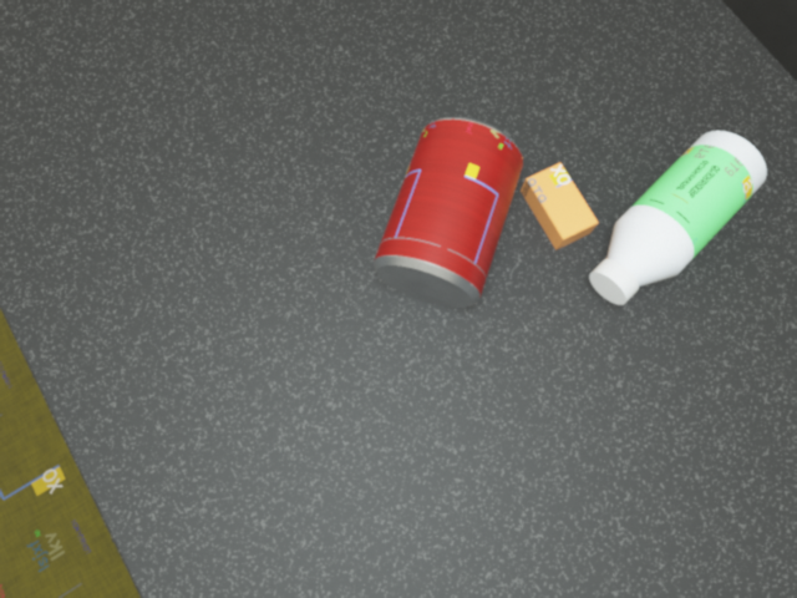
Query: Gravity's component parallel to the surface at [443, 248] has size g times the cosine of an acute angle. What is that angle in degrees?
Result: ~81°.
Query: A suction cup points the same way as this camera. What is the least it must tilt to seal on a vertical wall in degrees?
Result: ~74°.
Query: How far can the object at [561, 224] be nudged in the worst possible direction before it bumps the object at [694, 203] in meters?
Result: ~0.01 meters.
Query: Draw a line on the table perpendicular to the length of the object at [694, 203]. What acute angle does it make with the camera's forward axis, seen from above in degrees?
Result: ~45°.
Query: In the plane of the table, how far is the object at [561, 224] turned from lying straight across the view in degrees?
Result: ~63°.
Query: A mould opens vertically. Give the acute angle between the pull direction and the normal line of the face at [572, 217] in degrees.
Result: ~0°.
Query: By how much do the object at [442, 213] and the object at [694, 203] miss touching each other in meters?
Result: ~0.07 meters.
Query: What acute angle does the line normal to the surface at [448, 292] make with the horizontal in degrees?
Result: ~0°.
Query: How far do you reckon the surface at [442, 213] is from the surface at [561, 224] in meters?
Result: ~0.10 meters.
